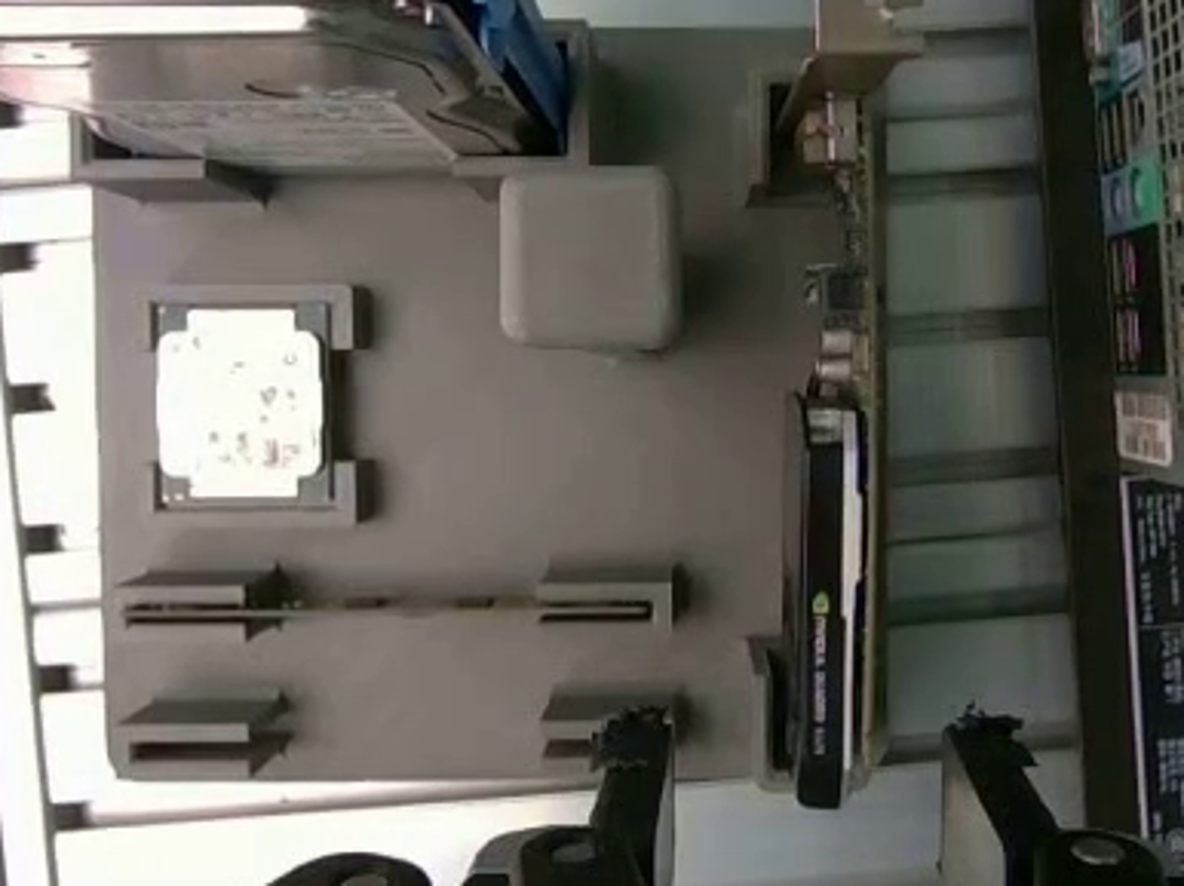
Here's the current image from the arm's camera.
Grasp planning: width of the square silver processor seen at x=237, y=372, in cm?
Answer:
about 4.5 cm
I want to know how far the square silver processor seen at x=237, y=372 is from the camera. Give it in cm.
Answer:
about 31.7 cm
